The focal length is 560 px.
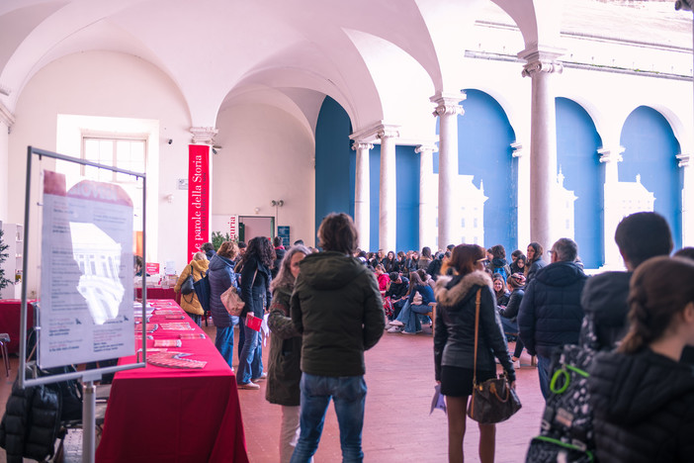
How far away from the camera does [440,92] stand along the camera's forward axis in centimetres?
1191

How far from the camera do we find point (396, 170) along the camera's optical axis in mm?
17328

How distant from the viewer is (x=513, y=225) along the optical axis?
56.0 ft

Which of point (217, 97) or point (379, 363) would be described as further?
point (217, 97)

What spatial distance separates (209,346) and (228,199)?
16.5 meters

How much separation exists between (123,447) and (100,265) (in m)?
1.27

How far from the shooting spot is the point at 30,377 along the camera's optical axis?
3.21 metres

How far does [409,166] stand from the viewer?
57.4 ft

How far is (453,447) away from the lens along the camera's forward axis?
323 cm

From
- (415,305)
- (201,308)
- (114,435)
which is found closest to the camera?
(114,435)

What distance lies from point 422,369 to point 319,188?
14440mm

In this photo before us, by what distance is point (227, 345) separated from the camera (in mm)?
6016

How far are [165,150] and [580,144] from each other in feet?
40.8

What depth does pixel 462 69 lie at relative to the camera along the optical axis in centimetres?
1189

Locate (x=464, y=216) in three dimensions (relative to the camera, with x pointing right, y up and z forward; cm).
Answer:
(354, 46, 1684)

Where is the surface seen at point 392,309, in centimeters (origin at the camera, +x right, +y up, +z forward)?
(88, -149, 1072)

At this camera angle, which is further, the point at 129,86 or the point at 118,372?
the point at 129,86

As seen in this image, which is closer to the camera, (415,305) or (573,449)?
(573,449)

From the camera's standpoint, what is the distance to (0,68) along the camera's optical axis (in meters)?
11.4

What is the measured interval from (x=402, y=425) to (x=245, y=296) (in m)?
1.95

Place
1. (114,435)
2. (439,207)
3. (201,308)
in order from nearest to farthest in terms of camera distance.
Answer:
(114,435) < (201,308) < (439,207)

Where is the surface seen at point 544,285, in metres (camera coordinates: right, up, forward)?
(1.29, -0.35, 3.64)

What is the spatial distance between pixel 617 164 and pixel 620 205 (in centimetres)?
130
